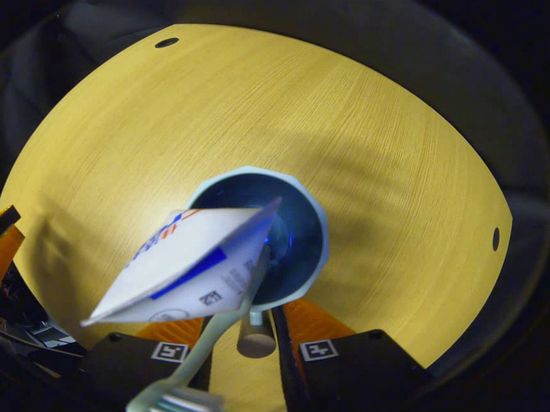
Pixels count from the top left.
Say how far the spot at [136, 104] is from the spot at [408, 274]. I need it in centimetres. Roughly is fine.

47 cm

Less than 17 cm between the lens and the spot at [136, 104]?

no

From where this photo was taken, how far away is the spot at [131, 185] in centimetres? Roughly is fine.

21 cm

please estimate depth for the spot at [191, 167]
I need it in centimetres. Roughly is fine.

22 cm

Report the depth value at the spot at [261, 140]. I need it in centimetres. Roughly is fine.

23 cm

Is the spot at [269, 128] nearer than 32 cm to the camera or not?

yes

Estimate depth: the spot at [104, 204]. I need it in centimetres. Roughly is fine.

20 cm

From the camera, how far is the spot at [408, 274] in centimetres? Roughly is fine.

22 cm

